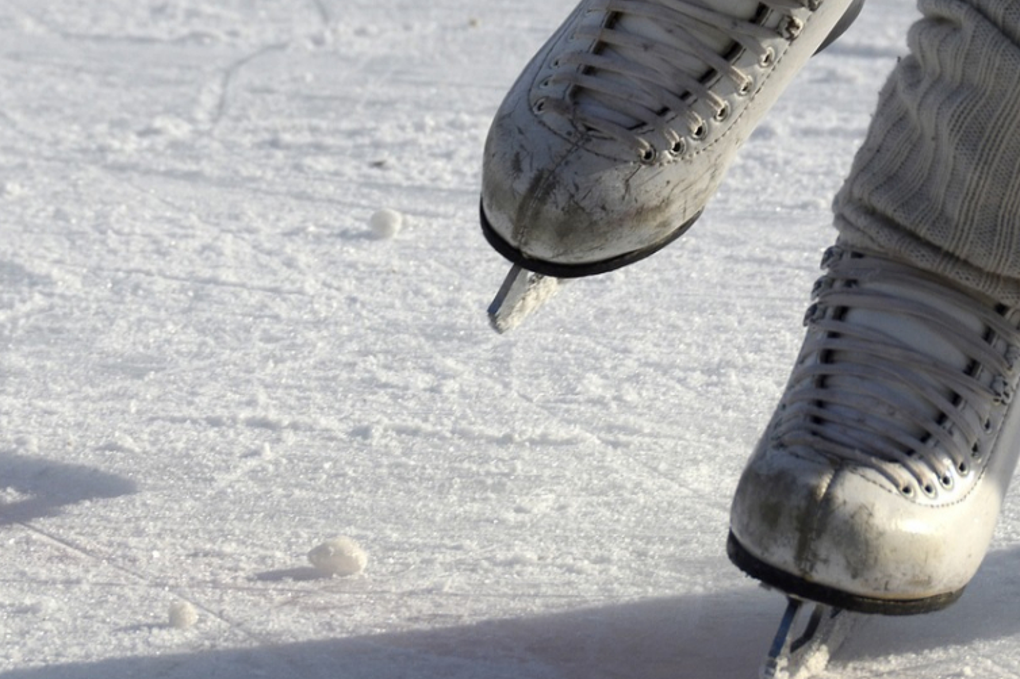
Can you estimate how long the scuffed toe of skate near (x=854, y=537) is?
It measures roughly 93 millimetres.
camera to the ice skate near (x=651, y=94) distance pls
Maybe 1083 millimetres.
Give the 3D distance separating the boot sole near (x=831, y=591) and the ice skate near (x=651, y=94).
approx 228 millimetres
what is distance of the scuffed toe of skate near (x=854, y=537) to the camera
The scuffed toe of skate near (x=854, y=537) sits about 974 millimetres away.
